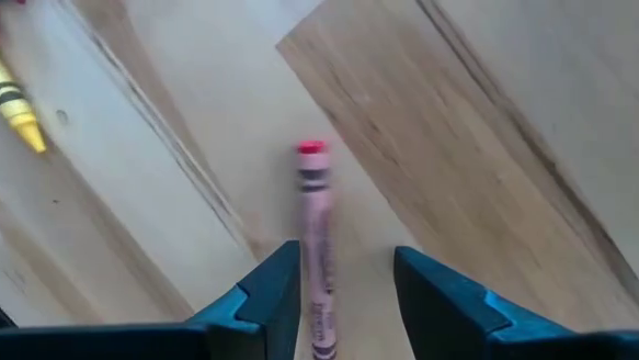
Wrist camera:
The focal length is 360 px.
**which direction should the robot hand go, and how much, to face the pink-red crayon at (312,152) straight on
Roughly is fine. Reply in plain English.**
You point straight at the pink-red crayon at (312,152) after moving 1 centimetre to the left and 3 centimetres up.

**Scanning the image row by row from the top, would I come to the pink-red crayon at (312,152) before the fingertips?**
Yes.

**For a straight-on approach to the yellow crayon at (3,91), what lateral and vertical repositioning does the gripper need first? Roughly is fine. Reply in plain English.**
Relative to where the gripper currently aims, the yellow crayon at (3,91) lies 12 centimetres to the left and 5 centimetres up.

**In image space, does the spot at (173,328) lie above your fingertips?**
No.

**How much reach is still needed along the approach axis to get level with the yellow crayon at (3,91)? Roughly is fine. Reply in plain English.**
Ignoring sideways offset, the yellow crayon at (3,91) is ahead of the fingertips along the gripper's axis by 3 centimetres.

